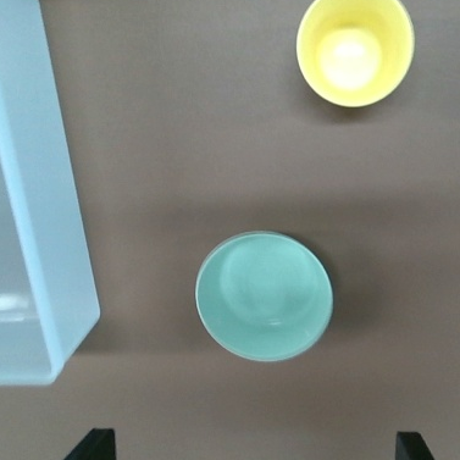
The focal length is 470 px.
[request] Please say which way the cup must be moved horizontally for it to be centred in this photo.
[reply] left
[request] To get the cup over to the green bowl at column 264, row 294, would it have to go right or left in the image?
[reply] left
[request] To head to the green bowl at column 264, row 294, should the cup move down or up in the image?
[reply] down
